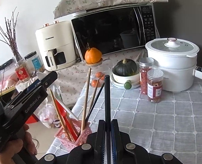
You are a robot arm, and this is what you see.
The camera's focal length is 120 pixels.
distance camera to the basket at [81, 137] ... 26.4cm.
depth reading for the spot at pixel [174, 30] ... 63.4cm.
shallower of the single dark chopstick at [107, 103] and the spot at pixel [158, 87] ... The single dark chopstick at [107, 103].
the spot at pixel [62, 112] distance from lens ... 29.4cm.
camera distance difference the spot at pixel [120, 128] vs the spot at pixel [50, 77] ... 16.1cm.
the spot at pixel [5, 101] distance from lens ... 80.9cm.
the spot at pixel [176, 9] distance from lens ... 52.7cm.
the basket at [81, 137] → the single dark chopstick at [107, 103] length ... 17.8cm.
